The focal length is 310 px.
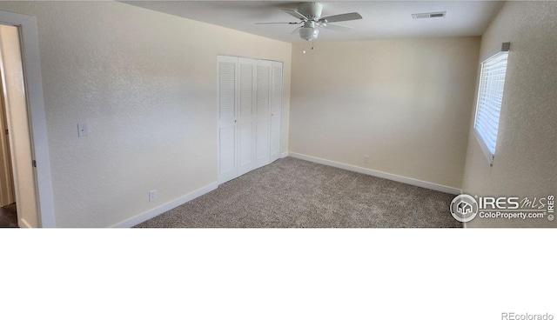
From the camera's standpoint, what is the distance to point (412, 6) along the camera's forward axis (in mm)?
2686

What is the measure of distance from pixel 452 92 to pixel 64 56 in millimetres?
4474

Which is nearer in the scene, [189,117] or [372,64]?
[189,117]

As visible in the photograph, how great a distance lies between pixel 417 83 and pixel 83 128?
4.24 m

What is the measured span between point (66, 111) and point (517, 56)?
3.28m

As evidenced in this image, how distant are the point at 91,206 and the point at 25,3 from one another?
66.4 inches

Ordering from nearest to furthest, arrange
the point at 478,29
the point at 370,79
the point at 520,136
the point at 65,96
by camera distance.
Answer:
the point at 520,136 → the point at 65,96 → the point at 478,29 → the point at 370,79

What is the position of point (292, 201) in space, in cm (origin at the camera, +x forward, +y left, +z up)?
(409, -19, -54)

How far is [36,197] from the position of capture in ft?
8.46

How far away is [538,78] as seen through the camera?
1443mm

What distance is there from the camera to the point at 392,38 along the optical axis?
458cm

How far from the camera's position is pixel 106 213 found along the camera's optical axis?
9.99 feet

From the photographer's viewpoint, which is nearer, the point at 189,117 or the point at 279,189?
the point at 189,117

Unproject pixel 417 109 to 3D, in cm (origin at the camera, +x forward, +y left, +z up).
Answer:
(465, -205, 75)

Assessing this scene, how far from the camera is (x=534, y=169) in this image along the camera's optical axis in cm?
133

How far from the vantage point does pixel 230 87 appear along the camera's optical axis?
4508 mm

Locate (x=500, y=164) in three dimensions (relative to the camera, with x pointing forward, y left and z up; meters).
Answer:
(1.95, -1.38, -0.03)

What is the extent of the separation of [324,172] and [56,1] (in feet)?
13.4

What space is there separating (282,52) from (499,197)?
4.35 metres

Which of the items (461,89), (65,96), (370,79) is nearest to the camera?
(65,96)

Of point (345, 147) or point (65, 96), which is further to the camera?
point (345, 147)

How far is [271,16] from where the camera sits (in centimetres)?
332

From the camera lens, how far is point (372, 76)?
4965mm
